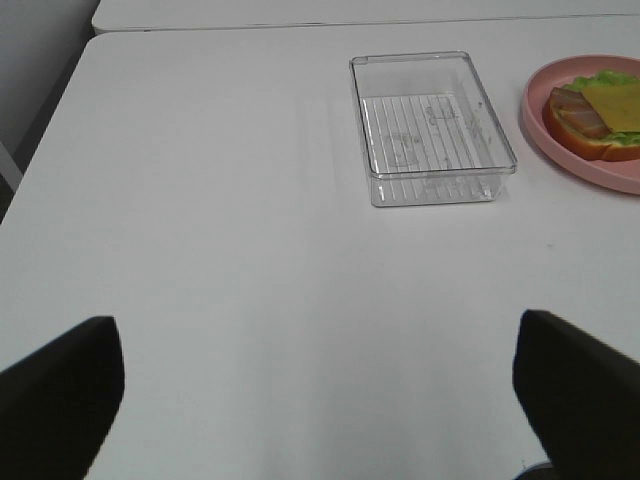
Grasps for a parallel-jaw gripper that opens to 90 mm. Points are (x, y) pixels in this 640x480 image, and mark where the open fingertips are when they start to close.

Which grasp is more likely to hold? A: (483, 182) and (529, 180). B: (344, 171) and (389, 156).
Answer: B

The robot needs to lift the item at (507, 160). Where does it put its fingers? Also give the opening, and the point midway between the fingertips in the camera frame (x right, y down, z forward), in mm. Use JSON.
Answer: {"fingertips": [[352, 159], [381, 159]], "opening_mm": 30, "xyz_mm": [50, -60, 502]}

